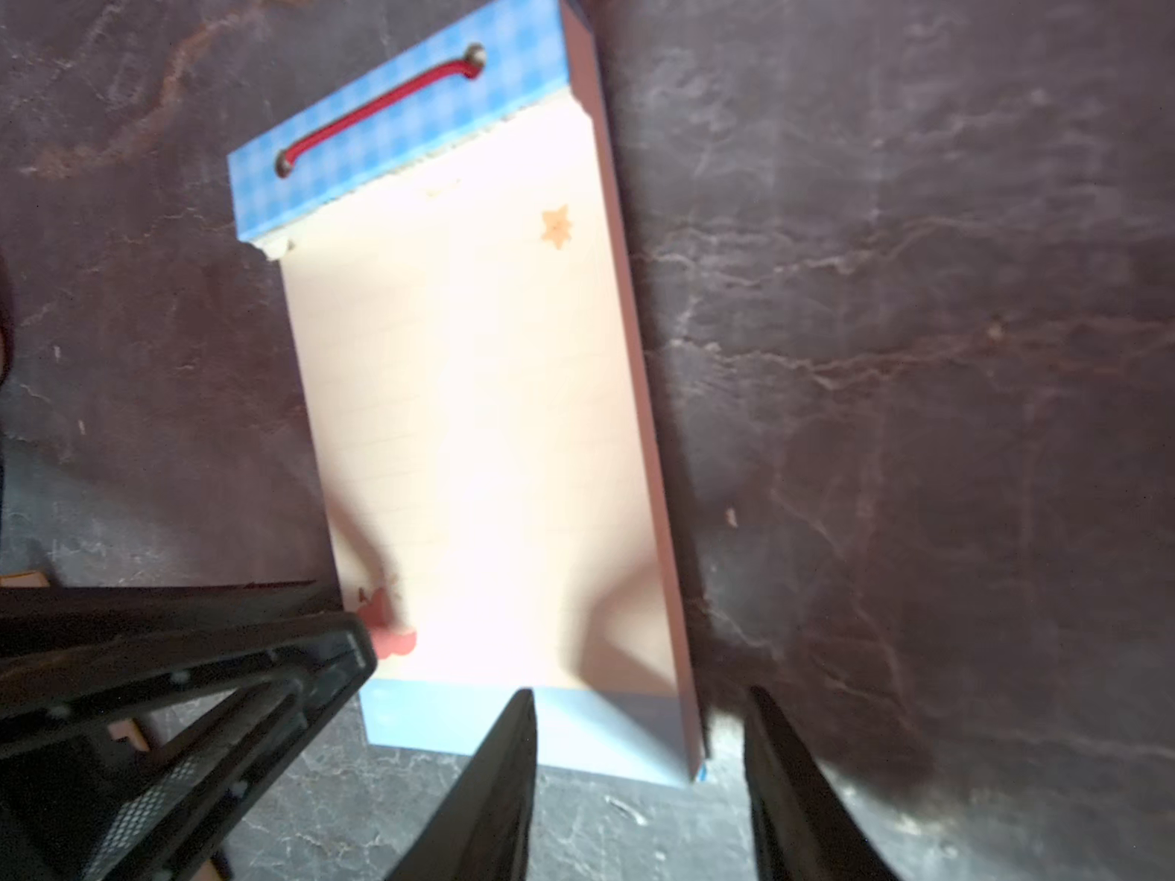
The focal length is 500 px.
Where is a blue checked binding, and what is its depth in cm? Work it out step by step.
Position in the image: (459, 106)
Opposite edges: (373, 70), (417, 157)
Apparent span = √((417 − 373)² + (157 − 70)²) = 97 px
True span ≈ 2.0 cm
Depth = focal length × true span / apparent span = 500 × 2.0 / 97 = 10.3 cm
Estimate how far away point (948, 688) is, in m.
0.090
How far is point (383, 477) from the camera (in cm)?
12.2
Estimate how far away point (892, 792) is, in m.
0.095
